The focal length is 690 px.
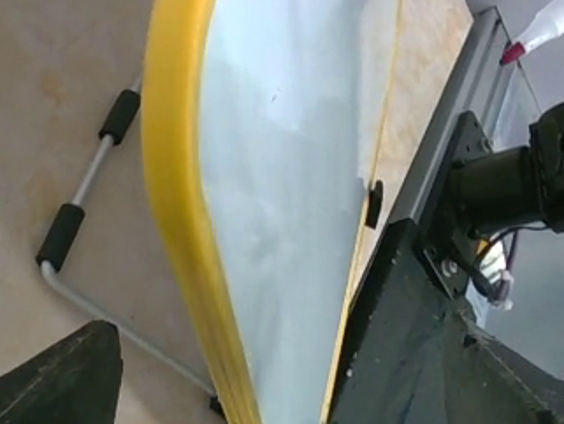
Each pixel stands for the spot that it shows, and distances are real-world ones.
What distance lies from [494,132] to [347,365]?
1.232 feet

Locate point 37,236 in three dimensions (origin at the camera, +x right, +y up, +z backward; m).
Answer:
(-0.094, -0.010, -0.262)

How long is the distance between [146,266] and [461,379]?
19.9 cm

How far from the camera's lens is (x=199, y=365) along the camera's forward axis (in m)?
0.313

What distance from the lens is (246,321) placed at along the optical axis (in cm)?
12.7

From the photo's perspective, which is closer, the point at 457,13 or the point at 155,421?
the point at 155,421

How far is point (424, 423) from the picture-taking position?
453 mm

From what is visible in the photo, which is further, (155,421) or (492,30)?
(492,30)

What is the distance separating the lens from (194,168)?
86mm

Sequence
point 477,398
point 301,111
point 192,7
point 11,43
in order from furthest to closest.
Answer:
1. point 11,43
2. point 301,111
3. point 477,398
4. point 192,7

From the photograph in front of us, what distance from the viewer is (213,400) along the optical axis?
311mm

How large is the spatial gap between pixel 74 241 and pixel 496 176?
36.4 centimetres

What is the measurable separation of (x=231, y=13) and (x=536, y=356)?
2.097 feet

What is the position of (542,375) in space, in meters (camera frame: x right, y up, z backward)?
(0.041, -0.026, -0.106)

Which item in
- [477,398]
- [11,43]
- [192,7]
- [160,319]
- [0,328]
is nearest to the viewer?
[192,7]

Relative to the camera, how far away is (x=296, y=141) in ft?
0.507

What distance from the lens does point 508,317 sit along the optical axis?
0.620 m

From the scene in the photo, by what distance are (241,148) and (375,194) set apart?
31.1cm

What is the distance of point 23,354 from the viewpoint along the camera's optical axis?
9.68 inches

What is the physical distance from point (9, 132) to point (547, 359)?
1.907 ft

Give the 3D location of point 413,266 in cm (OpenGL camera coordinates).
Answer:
(9.5, -4.0, -49.5)

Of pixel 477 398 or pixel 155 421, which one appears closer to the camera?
pixel 477 398

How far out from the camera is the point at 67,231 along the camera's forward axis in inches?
10.38
